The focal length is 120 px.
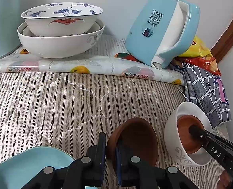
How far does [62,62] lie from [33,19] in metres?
0.104

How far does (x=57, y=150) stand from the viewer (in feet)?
0.377

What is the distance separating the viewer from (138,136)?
0.135 meters

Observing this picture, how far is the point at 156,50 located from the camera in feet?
0.875

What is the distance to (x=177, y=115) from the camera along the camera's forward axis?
0.648 ft

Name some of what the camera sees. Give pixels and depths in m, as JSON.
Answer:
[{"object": "blue electric kettle", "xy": [162, 29], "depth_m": 0.232}, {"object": "rolled fruit-print mat", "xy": [71, 66], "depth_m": 0.214}, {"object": "light blue plate", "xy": [26, 167], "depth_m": 0.099}, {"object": "brown bowl", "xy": [135, 142], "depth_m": 0.135}, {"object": "crane-pattern bowl", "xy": [62, 17], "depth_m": 0.148}]

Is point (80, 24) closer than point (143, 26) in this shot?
Yes

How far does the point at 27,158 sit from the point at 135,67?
25.0 cm

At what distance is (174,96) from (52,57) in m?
0.294

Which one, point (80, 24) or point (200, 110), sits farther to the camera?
point (200, 110)

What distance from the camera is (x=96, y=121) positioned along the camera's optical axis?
0.189 metres

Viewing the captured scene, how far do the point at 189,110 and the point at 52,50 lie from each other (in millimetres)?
276

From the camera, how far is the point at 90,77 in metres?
0.237

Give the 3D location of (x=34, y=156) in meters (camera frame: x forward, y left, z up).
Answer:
(0.105, 0.097, -0.072)

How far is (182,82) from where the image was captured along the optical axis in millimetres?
303

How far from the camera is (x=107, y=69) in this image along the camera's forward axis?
0.236m

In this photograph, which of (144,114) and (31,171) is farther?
(144,114)

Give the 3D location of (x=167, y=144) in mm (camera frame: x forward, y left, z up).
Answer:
(173, -84, -79)
